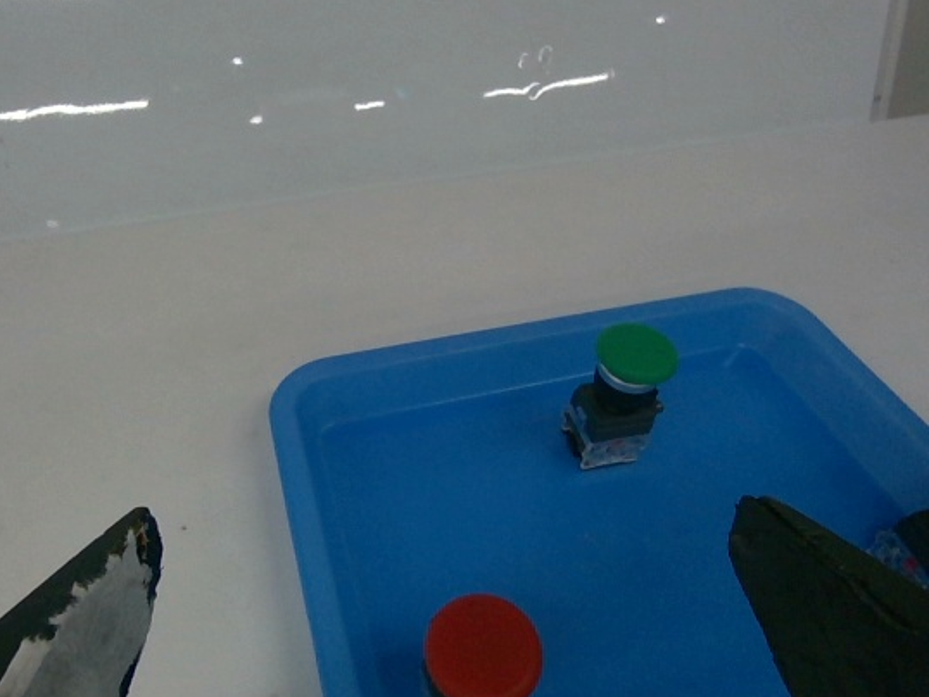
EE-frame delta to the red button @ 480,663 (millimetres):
18 right, then 119 down, then 68 forward
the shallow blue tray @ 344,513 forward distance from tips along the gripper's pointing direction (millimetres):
185
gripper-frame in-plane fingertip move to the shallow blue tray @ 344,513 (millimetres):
32 left, then 161 down
